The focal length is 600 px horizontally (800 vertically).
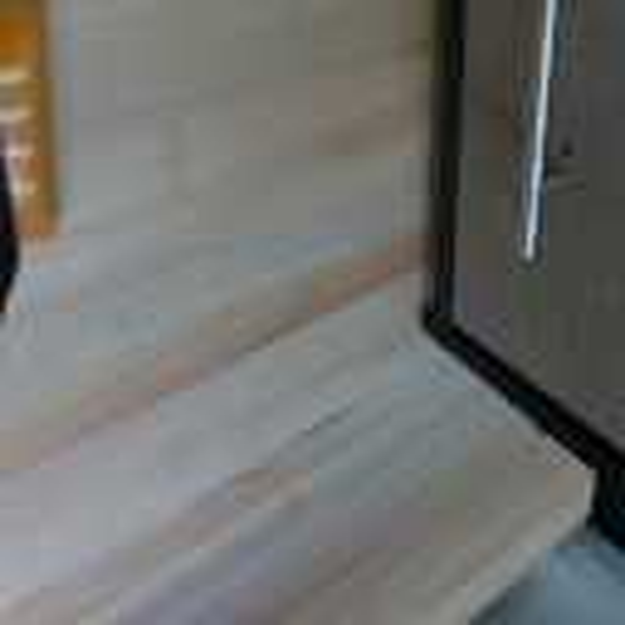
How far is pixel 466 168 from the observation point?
0.498 m

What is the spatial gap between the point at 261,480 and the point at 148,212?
0.661ft

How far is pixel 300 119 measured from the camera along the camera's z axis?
453mm

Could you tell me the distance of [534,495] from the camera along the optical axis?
2.432 feet

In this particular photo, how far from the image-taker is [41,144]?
351 mm

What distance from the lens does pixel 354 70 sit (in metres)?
0.467

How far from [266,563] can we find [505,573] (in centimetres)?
35.6

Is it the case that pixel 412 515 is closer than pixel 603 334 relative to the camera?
No

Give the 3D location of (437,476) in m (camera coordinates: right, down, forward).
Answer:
(0.130, 0.130, 0.636)

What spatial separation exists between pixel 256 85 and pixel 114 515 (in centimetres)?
25.8

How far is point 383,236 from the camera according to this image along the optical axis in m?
0.521

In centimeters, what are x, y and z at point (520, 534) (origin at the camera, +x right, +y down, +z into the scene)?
(25.4, 20.6, 74.6)

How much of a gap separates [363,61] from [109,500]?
0.314 m

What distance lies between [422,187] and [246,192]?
0.170 meters

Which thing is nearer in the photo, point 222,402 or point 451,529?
point 222,402

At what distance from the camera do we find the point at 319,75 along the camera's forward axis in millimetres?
453

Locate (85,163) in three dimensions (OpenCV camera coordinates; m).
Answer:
(-0.143, -0.069, 0.382)

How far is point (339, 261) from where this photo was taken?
50.3 centimetres

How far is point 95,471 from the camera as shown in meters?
0.435

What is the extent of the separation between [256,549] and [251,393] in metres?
0.114

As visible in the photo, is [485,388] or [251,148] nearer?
[251,148]
